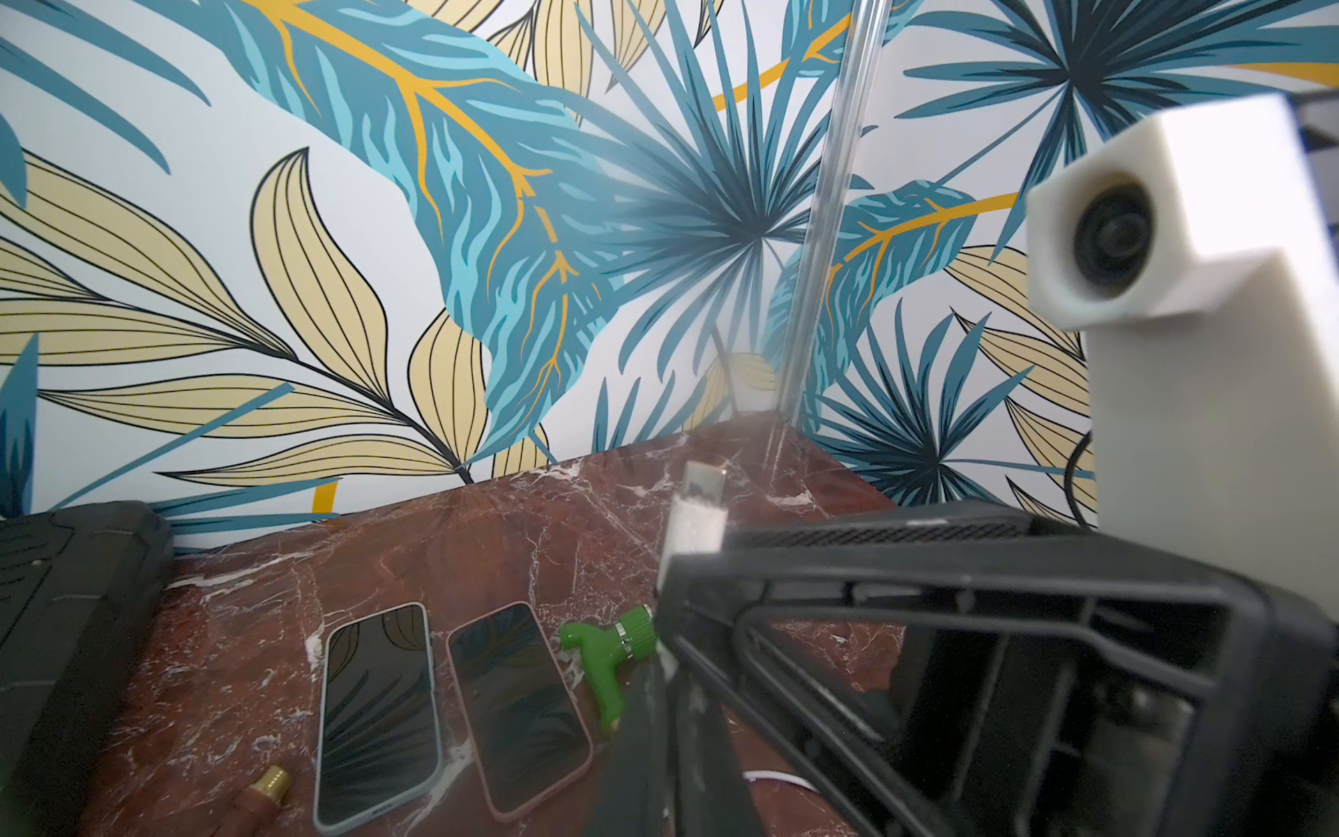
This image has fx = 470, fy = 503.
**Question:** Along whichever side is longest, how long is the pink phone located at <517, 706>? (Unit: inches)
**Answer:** About 5.7 in.

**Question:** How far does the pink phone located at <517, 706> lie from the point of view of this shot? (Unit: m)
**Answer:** Estimated at 0.359 m.

